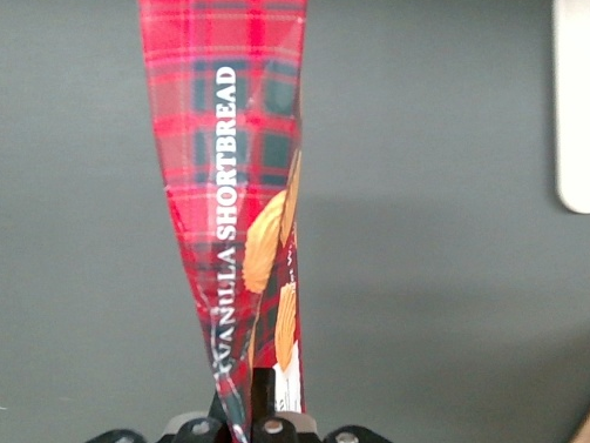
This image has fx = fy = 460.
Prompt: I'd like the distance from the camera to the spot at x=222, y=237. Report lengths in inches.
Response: Around 4.2 in.

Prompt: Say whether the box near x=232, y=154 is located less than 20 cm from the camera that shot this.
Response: Yep.

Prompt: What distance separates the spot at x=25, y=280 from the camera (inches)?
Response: The depth is 21.0 in.

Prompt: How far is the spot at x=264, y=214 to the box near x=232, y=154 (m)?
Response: Around 0.017 m.

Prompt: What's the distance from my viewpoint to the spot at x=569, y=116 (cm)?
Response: About 53.1 cm from the camera.

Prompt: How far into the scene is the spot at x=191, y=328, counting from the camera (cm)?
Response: I'd estimate 54.8 cm.

